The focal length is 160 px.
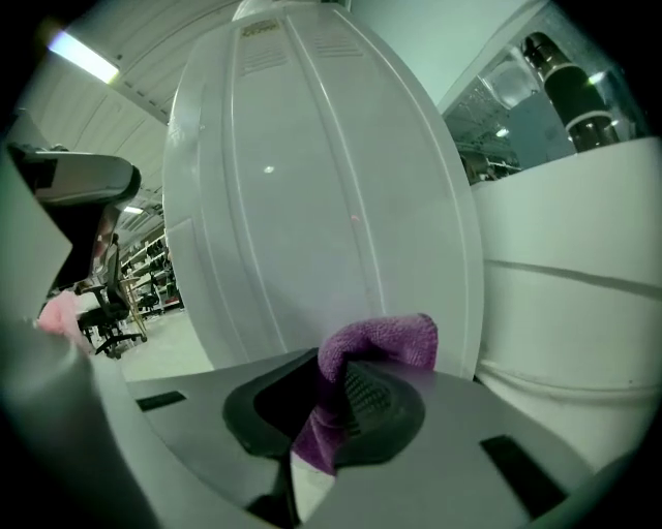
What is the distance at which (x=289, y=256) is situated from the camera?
0.526 ft

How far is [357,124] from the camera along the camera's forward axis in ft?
0.54

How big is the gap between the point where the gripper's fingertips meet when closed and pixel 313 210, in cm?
13.0

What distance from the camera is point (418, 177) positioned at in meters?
0.19

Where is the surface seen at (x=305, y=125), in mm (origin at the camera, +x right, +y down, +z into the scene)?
(-32, -176, 151)

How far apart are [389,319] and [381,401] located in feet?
0.16

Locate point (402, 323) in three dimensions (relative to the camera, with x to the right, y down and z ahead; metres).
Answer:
(0.044, 0.034, 0.090)

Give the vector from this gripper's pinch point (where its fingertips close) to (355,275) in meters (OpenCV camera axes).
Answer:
(0.034, -0.046, 0.071)

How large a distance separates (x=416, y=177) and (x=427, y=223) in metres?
0.07

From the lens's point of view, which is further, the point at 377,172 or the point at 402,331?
the point at 377,172

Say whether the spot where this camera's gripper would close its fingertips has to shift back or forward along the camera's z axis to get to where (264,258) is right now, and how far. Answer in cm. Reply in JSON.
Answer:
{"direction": "forward", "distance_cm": 4.9}

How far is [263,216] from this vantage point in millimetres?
152

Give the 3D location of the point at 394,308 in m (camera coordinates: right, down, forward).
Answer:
(0.080, 0.050, 0.188)

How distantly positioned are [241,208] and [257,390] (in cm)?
16.2

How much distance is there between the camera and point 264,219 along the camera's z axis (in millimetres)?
152

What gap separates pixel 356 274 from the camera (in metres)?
0.18

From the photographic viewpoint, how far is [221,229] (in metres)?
0.14

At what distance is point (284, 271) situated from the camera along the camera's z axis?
0.16 m

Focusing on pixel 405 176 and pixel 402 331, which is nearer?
pixel 402 331

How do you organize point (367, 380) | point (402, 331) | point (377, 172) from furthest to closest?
1. point (377, 172)
2. point (402, 331)
3. point (367, 380)

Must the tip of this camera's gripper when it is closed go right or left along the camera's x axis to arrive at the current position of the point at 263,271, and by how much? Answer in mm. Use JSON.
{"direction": "left", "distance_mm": 64}

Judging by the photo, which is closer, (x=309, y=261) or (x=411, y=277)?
(x=309, y=261)

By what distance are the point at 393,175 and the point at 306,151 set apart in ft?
0.37

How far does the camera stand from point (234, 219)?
146 mm

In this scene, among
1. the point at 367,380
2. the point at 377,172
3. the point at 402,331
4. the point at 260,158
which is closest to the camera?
the point at 367,380

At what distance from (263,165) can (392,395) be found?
0.703ft

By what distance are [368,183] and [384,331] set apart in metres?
0.16
